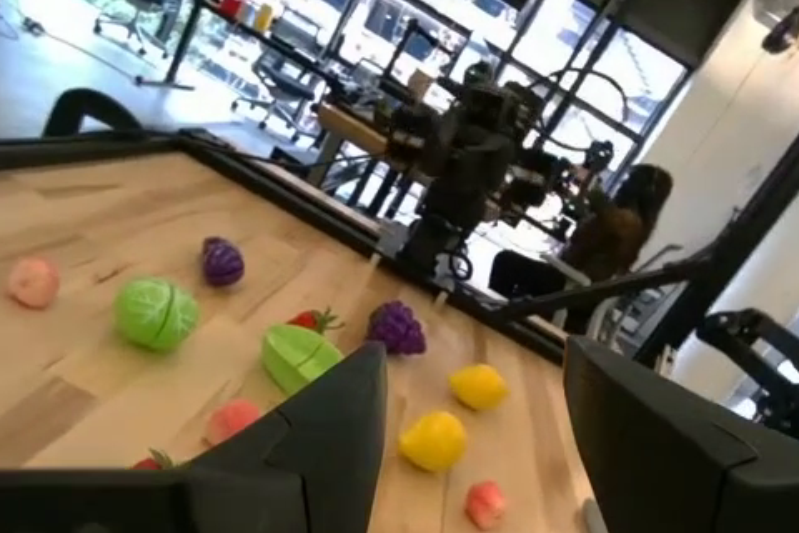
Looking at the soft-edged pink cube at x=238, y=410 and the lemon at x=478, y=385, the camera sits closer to the soft-edged pink cube.
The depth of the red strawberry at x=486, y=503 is 37.7 centimetres.
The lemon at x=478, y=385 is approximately 4.7 centimetres in width.
